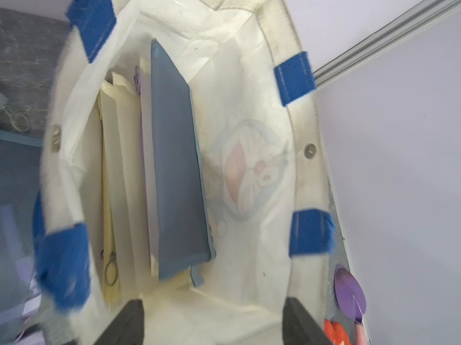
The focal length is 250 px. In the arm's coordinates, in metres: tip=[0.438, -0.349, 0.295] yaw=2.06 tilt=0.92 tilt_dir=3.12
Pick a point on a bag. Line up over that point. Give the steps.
Bag: pixel (220, 26)
Where the gripper would land: (105, 277)
Gap right in the image ≈ 0.062 m
Gap up in the image ≈ 0.227 m
Image right, in the arm's axes = (cos(yaw), sin(yaw)) = (cos(2.06), sin(2.06)) = (-0.470, 0.883)
Image up, in the arm's axes = (-sin(yaw), cos(yaw)) = (-0.883, -0.470)
Move = gap right × image right + gap up × image up = 0.062 × (-0.470, 0.883) + 0.227 × (-0.883, -0.470) = (-0.230, -0.052) m
New position = tip + move = (0.438, -0.349) + (-0.230, -0.052) = (0.208, -0.401) m
Distance to move = √((-0.230)² + (-0.052)²) = 0.236 m
Already lined up (within 0.02 m)? 0.236 ≥ 0.02, so no
